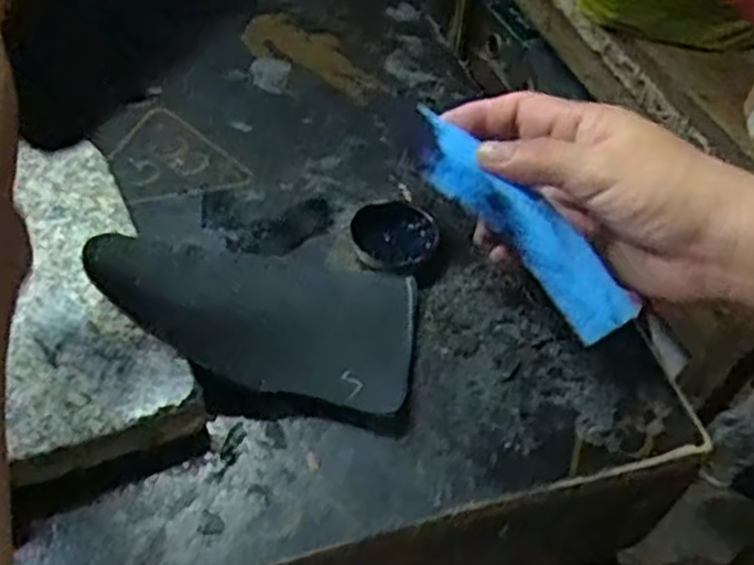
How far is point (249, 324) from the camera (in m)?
0.31
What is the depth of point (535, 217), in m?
0.34
